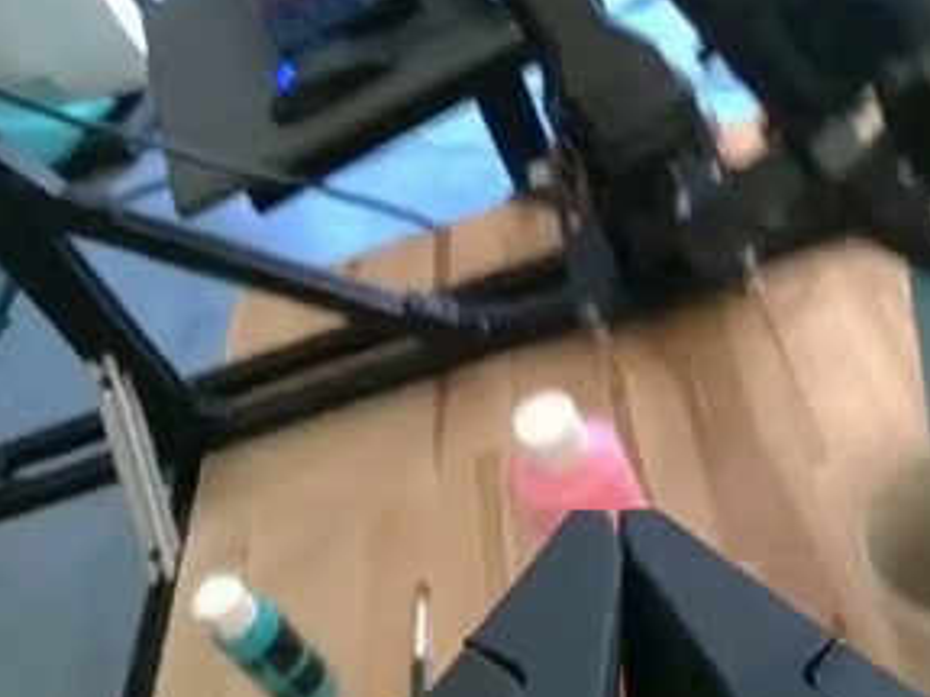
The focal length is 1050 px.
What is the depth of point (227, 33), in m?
1.17
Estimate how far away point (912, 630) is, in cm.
38.2
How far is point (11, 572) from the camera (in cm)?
209.4
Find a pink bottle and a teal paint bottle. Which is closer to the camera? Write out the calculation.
Pink bottle: at (569, 469), depth ≈ 43.3 cm
Teal paint bottle: at (256, 637), depth ≈ 52.7 cm
Compare the depths: 43.3 < 52.7
Closer to the camera: pink bottle
